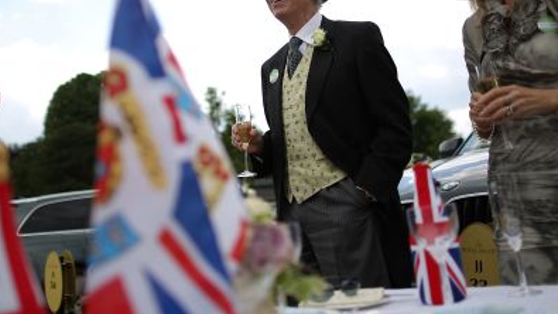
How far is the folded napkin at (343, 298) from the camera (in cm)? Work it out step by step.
Endpoints: (300, 304), (387, 296)
True size: about 28.0 cm
Apparent size = sqrt((387 - 300)^2 + (304 - 296)^2) = 87 px
Focal length: about 640 px
Depth = focal length * true size / apparent size = 640 * 28.0 / 87 = 206.0 cm
